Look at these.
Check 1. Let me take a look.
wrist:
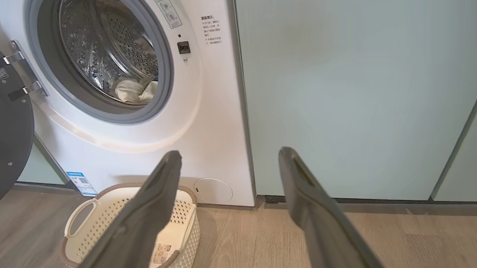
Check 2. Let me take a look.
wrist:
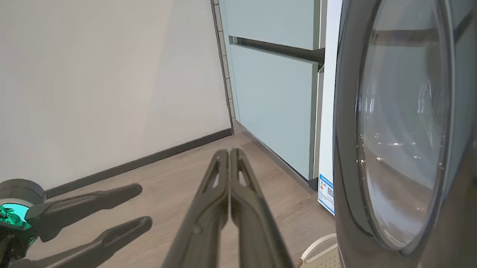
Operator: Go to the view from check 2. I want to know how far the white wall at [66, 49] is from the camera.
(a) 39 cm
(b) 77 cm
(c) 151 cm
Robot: (b)
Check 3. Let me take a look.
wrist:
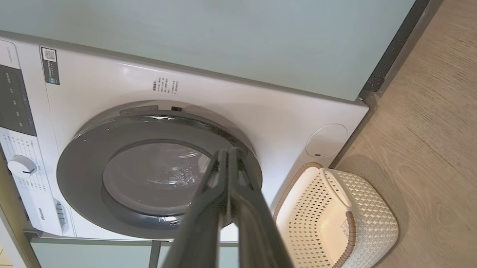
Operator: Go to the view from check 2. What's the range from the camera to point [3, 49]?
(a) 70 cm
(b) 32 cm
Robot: (a)
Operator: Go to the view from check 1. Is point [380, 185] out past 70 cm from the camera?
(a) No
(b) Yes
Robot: (a)
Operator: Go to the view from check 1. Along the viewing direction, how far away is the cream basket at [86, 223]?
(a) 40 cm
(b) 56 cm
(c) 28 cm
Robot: (b)
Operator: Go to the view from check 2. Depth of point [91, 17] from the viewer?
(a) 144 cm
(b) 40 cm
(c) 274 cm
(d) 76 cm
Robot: (d)
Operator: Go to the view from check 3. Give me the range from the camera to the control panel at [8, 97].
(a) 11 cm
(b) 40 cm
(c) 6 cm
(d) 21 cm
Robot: (b)
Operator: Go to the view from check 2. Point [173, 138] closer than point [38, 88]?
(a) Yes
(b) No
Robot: (b)
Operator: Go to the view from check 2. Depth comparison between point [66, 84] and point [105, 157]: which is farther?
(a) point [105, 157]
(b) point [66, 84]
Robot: (a)
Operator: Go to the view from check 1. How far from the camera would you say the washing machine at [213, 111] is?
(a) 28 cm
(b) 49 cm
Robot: (b)
